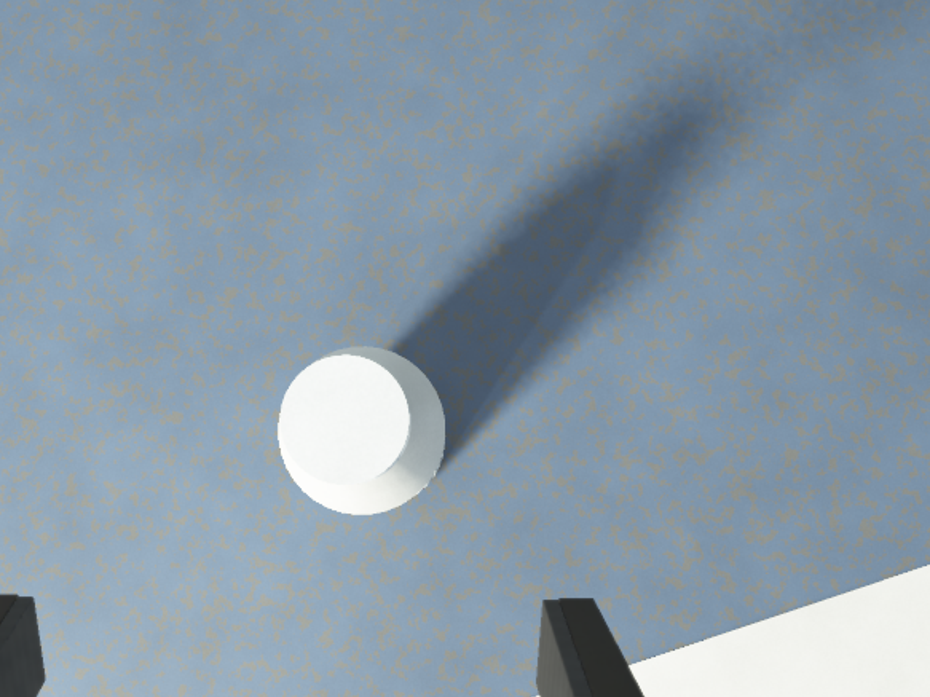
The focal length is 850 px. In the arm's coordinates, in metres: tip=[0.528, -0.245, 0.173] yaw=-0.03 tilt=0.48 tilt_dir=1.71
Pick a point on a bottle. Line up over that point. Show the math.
Bottle: at (361, 431)
Spot straight below the gripper: (385, 535)
Offset right in the image ≈ 0.003 m
Offset up in the image ≈ 0.032 m
Image right, in the arm's axes = (cos(yaw), sin(yaw)) = (cos(-0.03), sin(-0.03)) = (1.000, -0.030)
Image up, in the arm's axes = (-sin(yaw), cos(yaw)) = (0.030, 1.000)
Move = offset right * image right + offset up * image up = 0.003 * (1.000, -0.030) + 0.032 * (0.030, 1.000) = (0.004, 0.032) m
Target = tip + move = (0.528, -0.245) + (0.004, 0.032) = (0.532, -0.213) m
Length of the move = sqrt(0.004^2 + 0.032^2) = 0.032 m
Lined up before the move (within 0.02 m)? 0.032 >= 0.02, so no
